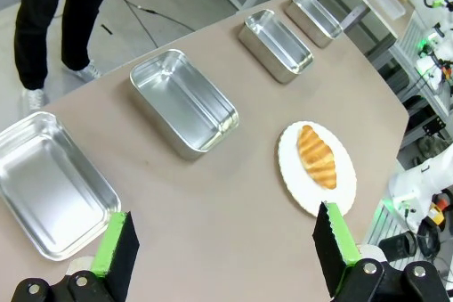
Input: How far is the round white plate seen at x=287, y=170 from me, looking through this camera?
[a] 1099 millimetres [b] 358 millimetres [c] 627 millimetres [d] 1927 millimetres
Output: [c] 627 millimetres
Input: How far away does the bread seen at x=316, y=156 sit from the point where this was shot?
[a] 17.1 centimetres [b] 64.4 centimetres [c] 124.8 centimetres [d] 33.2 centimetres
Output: [b] 64.4 centimetres
